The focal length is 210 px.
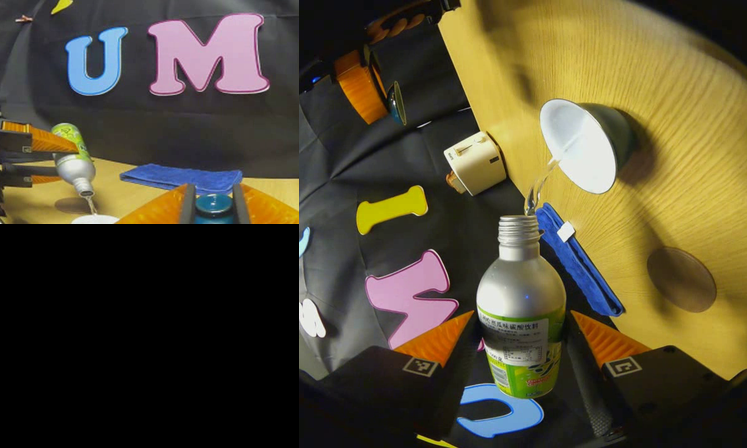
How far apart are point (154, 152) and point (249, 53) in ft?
1.551

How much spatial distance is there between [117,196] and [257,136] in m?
0.428

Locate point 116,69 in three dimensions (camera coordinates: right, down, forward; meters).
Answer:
(-0.128, -0.170, 0.722)

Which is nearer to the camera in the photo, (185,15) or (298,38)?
(298,38)

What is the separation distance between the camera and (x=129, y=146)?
2.468 ft

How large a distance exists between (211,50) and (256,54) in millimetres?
127

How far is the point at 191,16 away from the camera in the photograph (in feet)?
1.825

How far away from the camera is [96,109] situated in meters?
0.807

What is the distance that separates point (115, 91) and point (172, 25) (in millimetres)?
325

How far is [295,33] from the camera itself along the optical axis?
0.392 metres

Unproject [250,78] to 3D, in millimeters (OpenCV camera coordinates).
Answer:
(263, -104, 488)

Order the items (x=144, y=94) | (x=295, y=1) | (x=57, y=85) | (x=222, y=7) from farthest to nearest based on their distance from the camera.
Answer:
1. (x=57, y=85)
2. (x=144, y=94)
3. (x=222, y=7)
4. (x=295, y=1)

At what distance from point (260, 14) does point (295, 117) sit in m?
0.345

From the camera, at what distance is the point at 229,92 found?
0.529 meters

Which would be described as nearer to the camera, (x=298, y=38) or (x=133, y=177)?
(x=298, y=38)

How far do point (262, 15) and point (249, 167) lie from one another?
508 millimetres

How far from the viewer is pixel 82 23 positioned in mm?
807

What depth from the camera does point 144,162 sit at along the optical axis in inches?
29.03

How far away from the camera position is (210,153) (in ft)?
1.942

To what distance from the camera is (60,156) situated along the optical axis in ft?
1.020

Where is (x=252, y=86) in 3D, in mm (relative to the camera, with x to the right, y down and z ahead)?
(267, -79, 490)

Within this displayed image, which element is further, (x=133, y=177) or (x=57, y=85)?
(x=57, y=85)

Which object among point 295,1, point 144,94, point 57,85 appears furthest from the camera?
point 57,85
